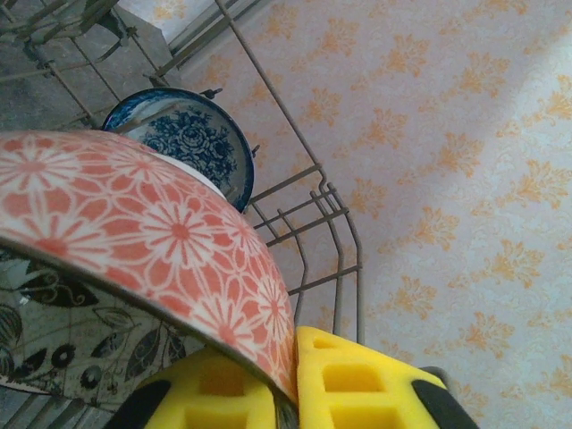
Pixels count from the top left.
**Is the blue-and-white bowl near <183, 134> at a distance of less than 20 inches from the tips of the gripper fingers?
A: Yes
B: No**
A

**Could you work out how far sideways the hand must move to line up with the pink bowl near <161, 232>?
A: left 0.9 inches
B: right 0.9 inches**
A

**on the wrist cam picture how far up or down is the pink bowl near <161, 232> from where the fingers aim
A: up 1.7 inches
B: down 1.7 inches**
A

